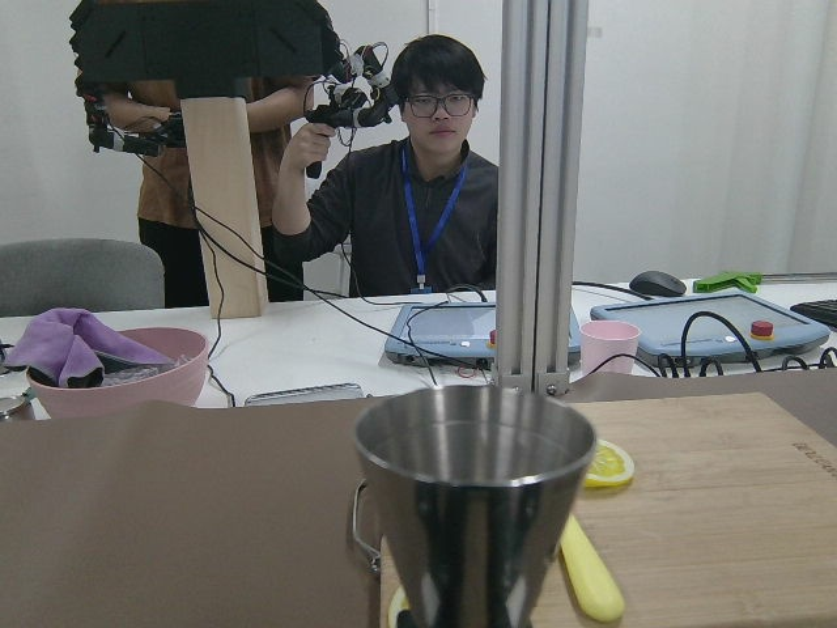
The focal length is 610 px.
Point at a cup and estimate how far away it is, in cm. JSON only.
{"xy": [606, 339], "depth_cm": 75.6}
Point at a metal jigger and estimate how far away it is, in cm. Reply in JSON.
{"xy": [475, 470], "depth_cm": 13.8}
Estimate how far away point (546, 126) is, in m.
0.484
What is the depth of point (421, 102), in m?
1.168
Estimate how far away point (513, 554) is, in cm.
10.2
